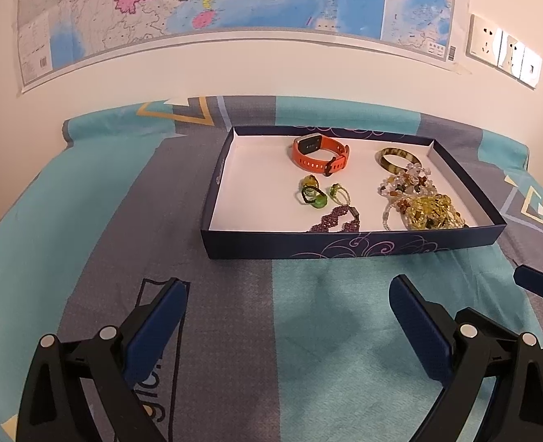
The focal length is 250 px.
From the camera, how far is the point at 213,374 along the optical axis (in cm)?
13.1

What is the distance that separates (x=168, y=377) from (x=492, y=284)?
10.83 inches

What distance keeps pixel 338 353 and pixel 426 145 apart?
1.056 feet

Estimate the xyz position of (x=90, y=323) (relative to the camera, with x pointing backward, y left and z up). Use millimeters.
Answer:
(-141, 135, -78)

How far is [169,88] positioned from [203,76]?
0.07m

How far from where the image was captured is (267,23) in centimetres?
28.9

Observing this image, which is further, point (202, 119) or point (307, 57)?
point (202, 119)

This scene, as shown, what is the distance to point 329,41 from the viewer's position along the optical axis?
0.997ft

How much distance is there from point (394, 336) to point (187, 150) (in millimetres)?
318

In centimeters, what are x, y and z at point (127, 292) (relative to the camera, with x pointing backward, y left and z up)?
(-16.5, 11.0, -5.5)

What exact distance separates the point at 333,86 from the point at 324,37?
0.08 metres

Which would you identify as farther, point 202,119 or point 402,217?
point 202,119

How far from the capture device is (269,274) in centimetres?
18.7

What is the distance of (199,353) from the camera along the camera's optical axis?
0.461 feet

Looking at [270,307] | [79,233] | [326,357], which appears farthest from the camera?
[79,233]

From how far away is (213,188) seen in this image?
0.22 metres

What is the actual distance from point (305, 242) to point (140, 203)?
17.6cm

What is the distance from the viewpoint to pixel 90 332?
13.5 cm

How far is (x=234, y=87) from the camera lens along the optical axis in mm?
360

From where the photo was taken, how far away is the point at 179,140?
13.54 inches

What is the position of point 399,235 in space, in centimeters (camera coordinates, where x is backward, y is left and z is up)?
(-17.7, -9.9, -1.3)

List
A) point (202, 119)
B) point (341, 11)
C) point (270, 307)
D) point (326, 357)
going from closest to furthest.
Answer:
point (326, 357)
point (270, 307)
point (341, 11)
point (202, 119)

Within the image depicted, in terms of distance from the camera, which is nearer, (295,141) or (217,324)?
(217,324)
